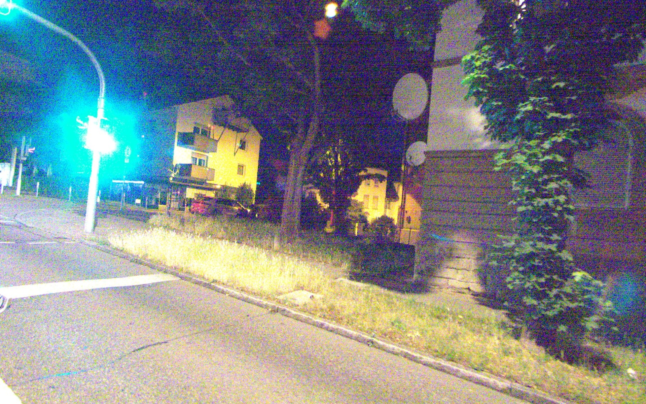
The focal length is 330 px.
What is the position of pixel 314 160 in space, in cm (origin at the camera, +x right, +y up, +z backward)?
(-38, 186, -1256)

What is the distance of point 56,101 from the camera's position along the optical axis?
76.1ft

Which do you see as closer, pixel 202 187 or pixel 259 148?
pixel 202 187

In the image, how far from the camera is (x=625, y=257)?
18.8 ft

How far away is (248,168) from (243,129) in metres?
4.86

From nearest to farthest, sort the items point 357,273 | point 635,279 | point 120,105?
point 635,279
point 357,273
point 120,105

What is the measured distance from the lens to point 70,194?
20356 millimetres

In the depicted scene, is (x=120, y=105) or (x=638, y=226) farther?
(x=120, y=105)

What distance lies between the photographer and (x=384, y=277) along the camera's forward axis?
8.05 metres

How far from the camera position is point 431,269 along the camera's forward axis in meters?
7.35

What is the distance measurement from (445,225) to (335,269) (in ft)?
9.23

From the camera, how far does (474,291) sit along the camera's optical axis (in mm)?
6892

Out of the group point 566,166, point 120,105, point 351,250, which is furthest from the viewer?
point 120,105

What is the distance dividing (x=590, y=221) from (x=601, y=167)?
0.99 meters

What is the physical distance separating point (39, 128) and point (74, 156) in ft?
57.6

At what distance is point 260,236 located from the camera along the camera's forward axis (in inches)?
457

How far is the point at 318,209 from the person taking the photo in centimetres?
2119

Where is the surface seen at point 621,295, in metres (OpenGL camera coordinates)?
(5.08, -1.39, -5.68)

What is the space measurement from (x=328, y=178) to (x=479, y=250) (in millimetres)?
15398

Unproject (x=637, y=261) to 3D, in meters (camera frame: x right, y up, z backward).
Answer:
(5.33, -0.82, -5.66)

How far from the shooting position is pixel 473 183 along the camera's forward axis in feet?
23.1

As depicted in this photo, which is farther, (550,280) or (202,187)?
(202,187)

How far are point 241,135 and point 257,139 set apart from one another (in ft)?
8.73
